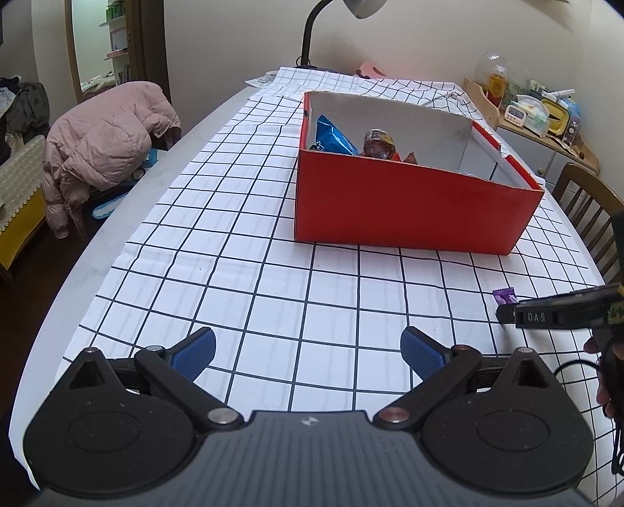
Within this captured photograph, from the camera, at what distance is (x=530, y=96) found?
709mm

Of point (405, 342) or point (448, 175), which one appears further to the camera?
point (448, 175)

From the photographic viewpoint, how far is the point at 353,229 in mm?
296

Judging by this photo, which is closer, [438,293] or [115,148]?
[438,293]

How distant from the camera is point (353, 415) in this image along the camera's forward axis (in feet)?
0.196

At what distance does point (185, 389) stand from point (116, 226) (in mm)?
332

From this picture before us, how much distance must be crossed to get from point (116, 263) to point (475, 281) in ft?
1.309

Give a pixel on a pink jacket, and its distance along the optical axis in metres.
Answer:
[105,148], 0.697 metres

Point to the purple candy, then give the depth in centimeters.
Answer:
(504, 296), 26.6 centimeters

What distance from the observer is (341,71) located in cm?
96.6

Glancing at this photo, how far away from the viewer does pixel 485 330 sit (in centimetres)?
24.7

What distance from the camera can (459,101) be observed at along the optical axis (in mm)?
753

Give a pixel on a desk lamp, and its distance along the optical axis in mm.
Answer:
(306, 38), 757 mm

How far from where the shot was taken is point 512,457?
0.122 feet

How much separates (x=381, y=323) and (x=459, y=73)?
1.147 meters

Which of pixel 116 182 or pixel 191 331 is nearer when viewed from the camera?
pixel 191 331

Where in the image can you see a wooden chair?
(589,206)

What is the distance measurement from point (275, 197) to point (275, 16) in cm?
95.5

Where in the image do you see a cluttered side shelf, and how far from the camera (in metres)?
(538, 112), 0.689 metres

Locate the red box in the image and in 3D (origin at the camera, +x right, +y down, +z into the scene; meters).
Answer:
(409, 202), at (0.096, -0.054, 0.265)

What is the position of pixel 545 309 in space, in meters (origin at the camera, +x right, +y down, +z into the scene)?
(0.186, 0.039, 0.172)

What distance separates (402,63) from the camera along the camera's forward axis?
902 mm

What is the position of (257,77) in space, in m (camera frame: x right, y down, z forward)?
(-0.210, -0.741, 1.008)
